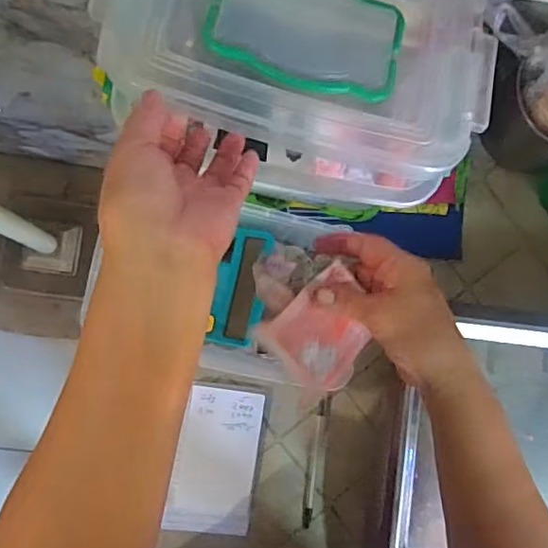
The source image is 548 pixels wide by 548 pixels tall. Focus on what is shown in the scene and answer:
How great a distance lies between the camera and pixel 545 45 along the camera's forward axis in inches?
21.04

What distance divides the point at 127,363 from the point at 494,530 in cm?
25.6

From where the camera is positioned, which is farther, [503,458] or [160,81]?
[160,81]

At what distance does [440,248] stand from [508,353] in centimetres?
15.1

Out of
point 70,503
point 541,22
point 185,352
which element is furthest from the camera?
point 541,22

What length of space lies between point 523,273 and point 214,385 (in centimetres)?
35.8

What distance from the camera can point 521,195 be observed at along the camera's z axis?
62.7cm

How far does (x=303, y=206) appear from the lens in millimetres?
624

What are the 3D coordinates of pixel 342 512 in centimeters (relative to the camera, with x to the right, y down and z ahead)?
(7.4, 26.0, 60.0)

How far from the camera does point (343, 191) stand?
1.625 feet

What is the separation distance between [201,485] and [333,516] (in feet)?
0.49

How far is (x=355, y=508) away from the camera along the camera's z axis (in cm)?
59.3

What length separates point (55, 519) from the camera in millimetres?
287

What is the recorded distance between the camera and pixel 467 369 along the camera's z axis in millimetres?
375

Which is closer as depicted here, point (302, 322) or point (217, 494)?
point (302, 322)

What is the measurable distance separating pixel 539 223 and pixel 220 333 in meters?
0.37

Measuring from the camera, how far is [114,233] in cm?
31.2

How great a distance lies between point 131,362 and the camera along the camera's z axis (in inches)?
11.83

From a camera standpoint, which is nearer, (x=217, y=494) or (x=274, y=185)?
(x=274, y=185)

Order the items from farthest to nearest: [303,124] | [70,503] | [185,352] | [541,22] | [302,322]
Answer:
[541,22], [303,124], [302,322], [185,352], [70,503]

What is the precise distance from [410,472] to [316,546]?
6.50 inches

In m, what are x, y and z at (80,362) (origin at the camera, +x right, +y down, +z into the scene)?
(-0.102, 0.048, 0.308)

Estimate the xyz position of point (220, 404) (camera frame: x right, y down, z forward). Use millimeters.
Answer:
(-56, 137, 590)
